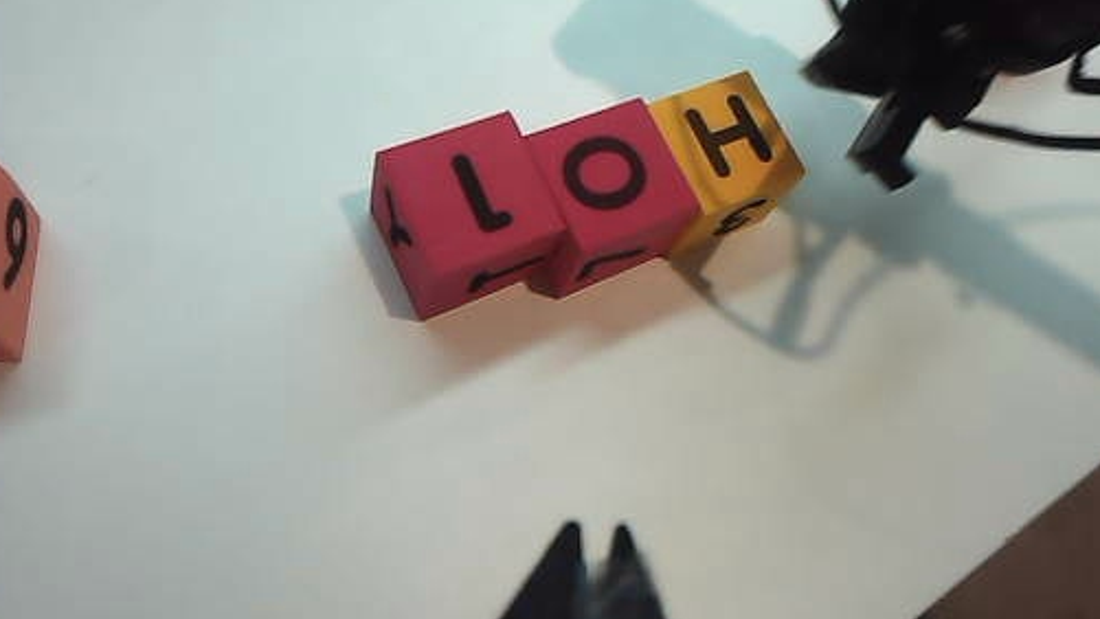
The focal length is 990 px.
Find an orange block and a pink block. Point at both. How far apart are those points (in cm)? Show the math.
Orange block: pixel (1, 211), depth ~ 31.2 cm
Pink block: pixel (464, 211), depth ~ 32.4 cm
Offset across the image ~ 14.1 cm
Depth offset = 32.4 - 31.2 = 1.2 cm
Total distance = sqrt(offset across the image**2 + depth offset**2) = sqrt(14.1**2 + 1.2**2) = 14.2 cm
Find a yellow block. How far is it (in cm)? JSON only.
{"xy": [727, 141], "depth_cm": 36.9}
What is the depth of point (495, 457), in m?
0.36
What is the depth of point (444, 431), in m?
0.36
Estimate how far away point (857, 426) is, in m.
0.41
